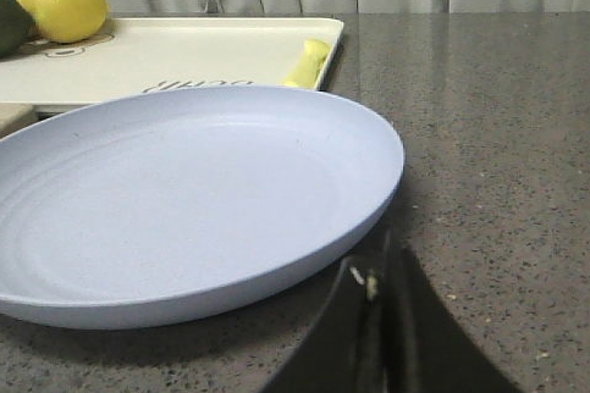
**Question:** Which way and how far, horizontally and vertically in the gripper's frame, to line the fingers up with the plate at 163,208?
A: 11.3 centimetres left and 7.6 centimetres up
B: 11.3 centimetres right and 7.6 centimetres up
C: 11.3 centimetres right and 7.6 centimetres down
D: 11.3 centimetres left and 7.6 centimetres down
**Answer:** D

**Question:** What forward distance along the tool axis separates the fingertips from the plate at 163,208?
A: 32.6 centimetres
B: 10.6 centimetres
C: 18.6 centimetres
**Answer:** C

